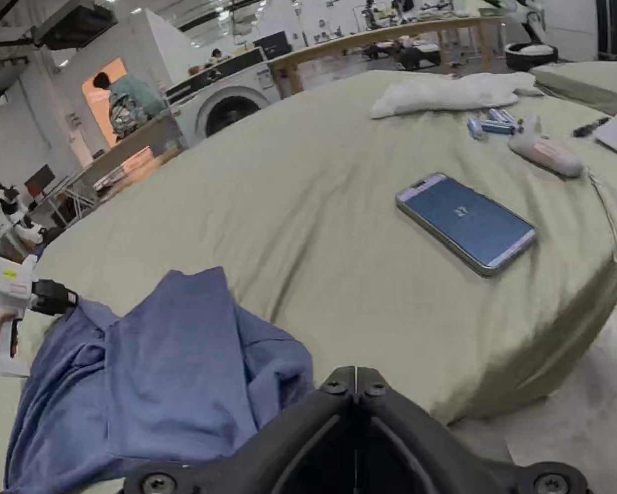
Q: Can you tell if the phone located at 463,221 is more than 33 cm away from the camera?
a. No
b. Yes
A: a.
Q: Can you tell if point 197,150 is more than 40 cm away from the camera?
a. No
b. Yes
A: b.
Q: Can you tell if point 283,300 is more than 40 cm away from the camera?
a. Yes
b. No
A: b.
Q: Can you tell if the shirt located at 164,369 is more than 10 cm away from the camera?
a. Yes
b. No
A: a.
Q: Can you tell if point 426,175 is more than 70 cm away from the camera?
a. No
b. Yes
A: a.
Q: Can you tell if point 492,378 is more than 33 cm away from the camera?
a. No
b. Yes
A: a.
